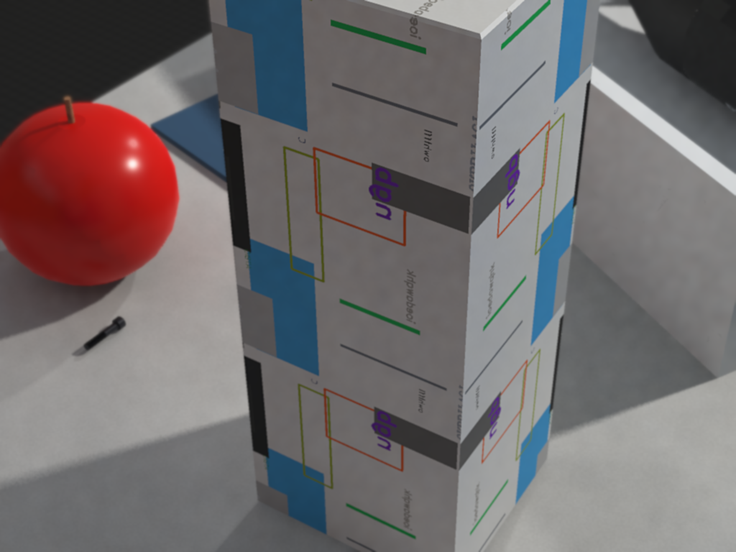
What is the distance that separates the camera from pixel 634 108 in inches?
18.30

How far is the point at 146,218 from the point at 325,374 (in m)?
0.142

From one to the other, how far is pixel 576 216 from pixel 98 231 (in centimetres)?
18.7

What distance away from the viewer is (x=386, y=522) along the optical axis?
390 mm

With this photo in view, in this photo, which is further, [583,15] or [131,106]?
[131,106]

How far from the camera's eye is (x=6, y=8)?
2145 mm

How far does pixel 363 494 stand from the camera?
38.9cm

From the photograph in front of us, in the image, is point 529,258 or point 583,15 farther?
point 529,258

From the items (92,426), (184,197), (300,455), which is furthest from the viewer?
(184,197)

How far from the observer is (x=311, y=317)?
1.162 ft

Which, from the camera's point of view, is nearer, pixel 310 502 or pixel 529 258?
pixel 529 258

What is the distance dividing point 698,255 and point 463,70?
20.2cm

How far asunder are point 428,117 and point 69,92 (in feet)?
5.678

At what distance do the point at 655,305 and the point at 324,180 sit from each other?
20.7 centimetres

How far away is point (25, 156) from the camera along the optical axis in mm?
471

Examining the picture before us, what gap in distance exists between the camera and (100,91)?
194.3 cm

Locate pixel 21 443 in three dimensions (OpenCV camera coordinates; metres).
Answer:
(-0.119, 0.057, 0.445)

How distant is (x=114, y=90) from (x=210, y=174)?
8.6cm

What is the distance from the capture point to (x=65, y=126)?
476 millimetres

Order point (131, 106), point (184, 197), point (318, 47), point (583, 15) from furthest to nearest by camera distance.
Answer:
point (131, 106) → point (184, 197) → point (583, 15) → point (318, 47)

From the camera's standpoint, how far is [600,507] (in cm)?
42.1

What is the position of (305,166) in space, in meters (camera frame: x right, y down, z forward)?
(-0.016, -0.027, 0.322)

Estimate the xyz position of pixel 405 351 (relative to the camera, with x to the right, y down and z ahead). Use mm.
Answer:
(10, 20, 341)
